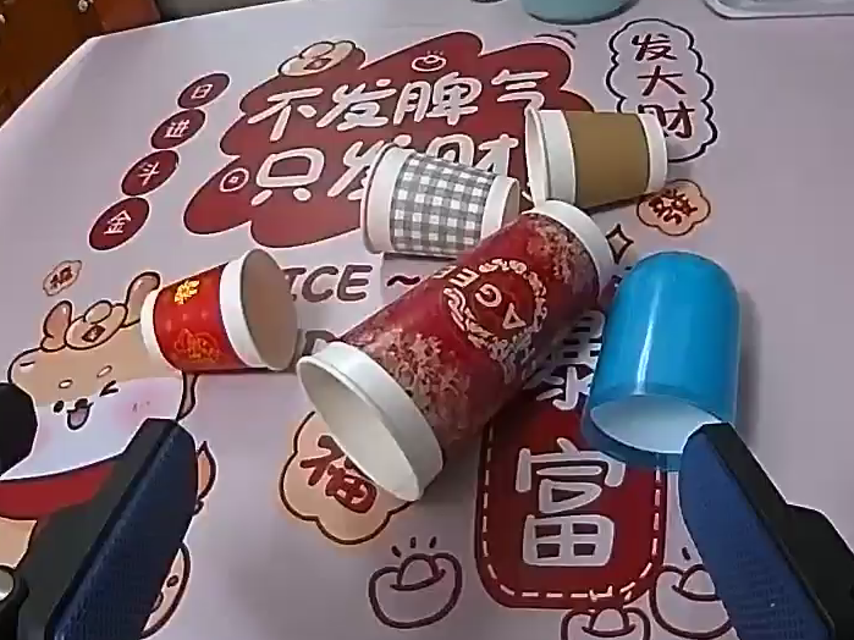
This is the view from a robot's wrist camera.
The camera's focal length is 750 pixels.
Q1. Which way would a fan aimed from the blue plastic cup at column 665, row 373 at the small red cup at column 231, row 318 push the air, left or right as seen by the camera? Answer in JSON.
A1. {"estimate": "left"}

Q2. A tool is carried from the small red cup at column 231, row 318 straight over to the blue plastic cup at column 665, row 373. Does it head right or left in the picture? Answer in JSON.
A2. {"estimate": "right"}

